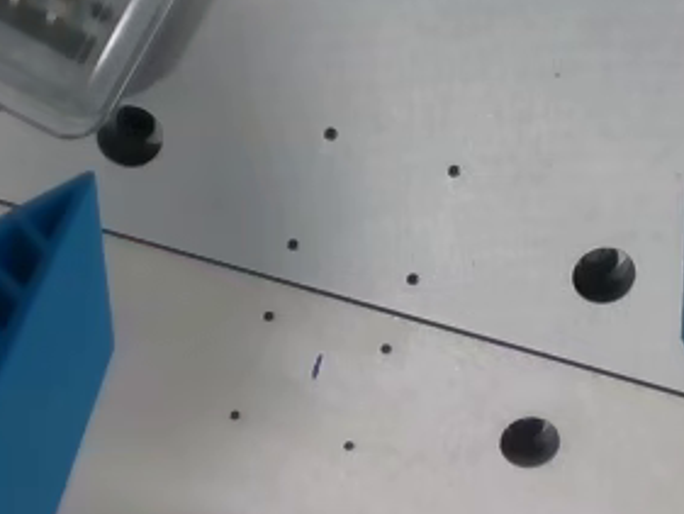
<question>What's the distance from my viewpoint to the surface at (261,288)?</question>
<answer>Roughly 42.8cm.</answer>
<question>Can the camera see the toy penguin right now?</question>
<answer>No.</answer>
